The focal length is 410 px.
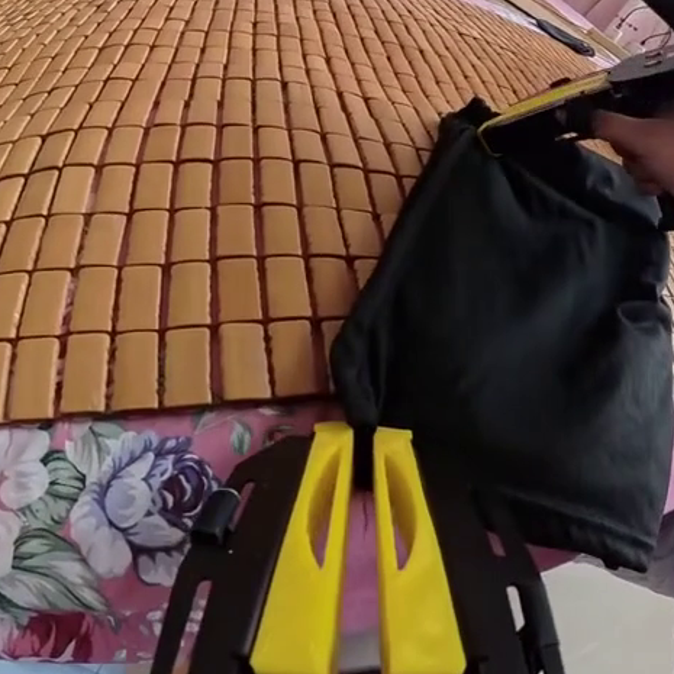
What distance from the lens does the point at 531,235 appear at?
0.831 ft

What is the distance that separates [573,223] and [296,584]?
29.7 cm

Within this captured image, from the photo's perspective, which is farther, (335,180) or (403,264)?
(335,180)

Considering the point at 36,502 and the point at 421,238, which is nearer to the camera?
the point at 36,502

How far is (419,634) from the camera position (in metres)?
0.056

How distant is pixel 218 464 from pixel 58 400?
3.31 inches

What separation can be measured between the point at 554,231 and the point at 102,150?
0.314 m

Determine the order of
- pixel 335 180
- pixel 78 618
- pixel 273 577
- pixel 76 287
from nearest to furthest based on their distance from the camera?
pixel 273 577, pixel 78 618, pixel 76 287, pixel 335 180

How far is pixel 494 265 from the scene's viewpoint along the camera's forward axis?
0.234 metres

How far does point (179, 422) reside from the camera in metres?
0.174

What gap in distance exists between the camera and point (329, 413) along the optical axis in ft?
0.632

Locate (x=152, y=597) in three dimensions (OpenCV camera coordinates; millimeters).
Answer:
(-84, 109, 145)

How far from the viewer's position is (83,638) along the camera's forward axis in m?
0.140

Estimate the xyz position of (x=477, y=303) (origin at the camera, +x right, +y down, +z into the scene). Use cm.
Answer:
(7.6, -2.0, 21.8)

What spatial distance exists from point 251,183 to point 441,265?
13.1cm

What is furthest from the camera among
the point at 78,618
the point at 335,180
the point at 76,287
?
the point at 335,180

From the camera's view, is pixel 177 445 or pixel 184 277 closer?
pixel 177 445

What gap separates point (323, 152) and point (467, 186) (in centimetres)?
10.5

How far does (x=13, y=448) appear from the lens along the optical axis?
150 mm

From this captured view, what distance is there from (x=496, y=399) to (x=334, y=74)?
0.356 meters

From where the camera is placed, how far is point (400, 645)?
5.4 cm

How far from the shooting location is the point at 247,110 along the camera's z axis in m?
0.299

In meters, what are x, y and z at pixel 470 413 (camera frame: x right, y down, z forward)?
(0.064, 0.036, 0.188)
